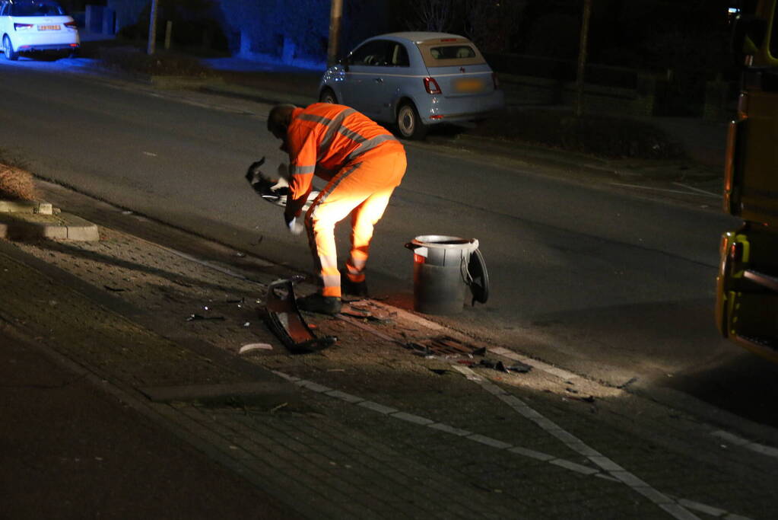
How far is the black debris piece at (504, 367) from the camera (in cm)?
729.3
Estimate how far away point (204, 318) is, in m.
7.83
